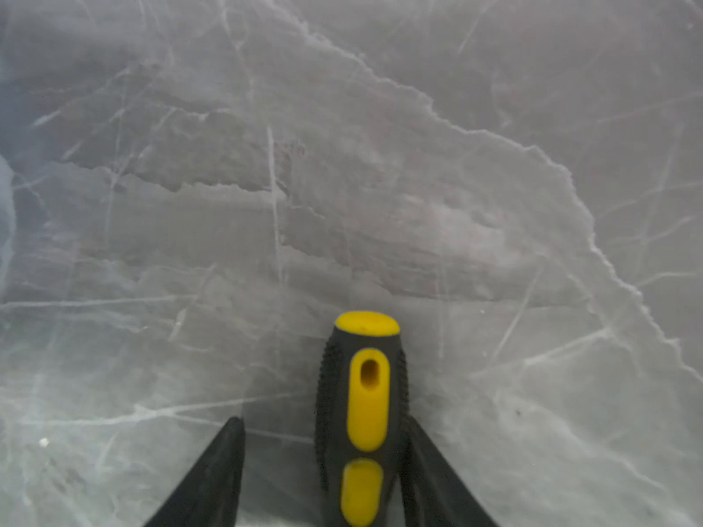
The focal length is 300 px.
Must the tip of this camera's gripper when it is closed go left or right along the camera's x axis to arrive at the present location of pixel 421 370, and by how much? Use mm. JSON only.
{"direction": "right", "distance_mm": 32}

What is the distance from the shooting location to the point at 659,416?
0.102 metres

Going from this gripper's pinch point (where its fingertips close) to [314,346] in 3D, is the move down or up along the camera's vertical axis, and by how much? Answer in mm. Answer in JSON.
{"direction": "up", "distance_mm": 25}

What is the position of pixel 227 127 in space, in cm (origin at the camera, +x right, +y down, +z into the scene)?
(-4.3, -4.4, 9.9)

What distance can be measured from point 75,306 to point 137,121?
0.210 ft

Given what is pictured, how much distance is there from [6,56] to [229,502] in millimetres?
162

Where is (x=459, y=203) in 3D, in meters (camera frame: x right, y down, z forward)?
(0.035, -0.019, 0.102)

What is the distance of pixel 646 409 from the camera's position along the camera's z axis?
0.335ft

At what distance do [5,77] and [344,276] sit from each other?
140mm

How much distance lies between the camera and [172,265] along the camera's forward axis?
0.314 feet

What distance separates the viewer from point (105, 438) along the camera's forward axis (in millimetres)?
92

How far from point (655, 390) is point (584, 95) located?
0.092 metres

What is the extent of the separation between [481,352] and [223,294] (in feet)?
0.286

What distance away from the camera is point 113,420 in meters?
0.093

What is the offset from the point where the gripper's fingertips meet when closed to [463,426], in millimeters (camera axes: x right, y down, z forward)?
(45, -2, 6)

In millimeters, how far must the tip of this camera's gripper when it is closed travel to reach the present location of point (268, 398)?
21

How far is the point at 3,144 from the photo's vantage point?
3.72 inches

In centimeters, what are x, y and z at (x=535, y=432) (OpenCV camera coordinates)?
(5.9, 5.1, 10.0)

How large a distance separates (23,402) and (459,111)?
0.175 meters

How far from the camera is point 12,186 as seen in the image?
94 mm

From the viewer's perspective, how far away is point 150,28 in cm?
9.9

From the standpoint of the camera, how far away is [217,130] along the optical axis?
0.099 meters
